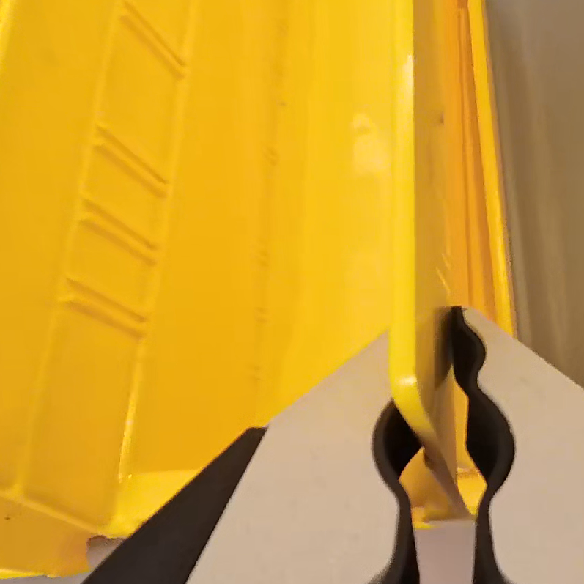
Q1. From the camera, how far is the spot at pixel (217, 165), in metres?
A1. 0.234

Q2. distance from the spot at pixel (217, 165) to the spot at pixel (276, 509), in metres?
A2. 0.172

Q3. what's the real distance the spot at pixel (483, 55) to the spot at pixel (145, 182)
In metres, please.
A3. 0.116

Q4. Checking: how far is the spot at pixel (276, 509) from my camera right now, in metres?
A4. 0.080

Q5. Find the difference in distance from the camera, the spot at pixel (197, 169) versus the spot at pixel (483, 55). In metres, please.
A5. 0.030

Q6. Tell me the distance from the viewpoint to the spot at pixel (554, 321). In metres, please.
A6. 0.259

